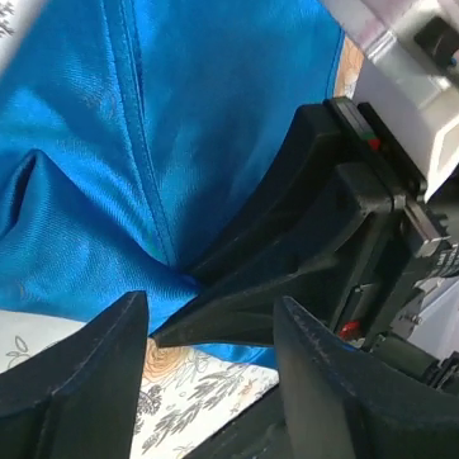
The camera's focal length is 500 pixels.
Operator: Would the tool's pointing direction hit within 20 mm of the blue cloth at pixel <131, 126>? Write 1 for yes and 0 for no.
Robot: 0
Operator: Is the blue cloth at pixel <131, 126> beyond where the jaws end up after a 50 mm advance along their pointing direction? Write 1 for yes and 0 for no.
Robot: 1
